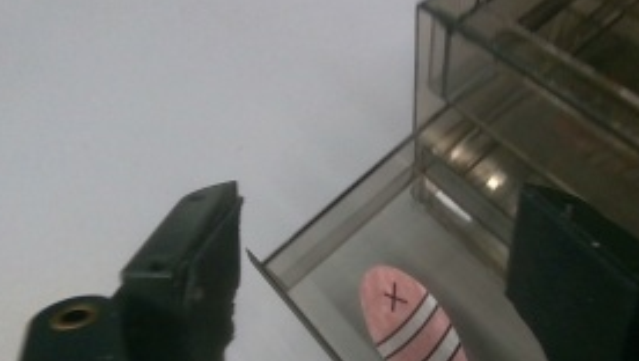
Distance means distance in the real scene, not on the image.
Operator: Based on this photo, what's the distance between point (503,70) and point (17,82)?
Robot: ~0.280 metres
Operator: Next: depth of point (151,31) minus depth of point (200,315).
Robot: ~0.224 metres
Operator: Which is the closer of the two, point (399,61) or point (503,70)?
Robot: point (503,70)
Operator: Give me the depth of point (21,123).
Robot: ~0.275 metres
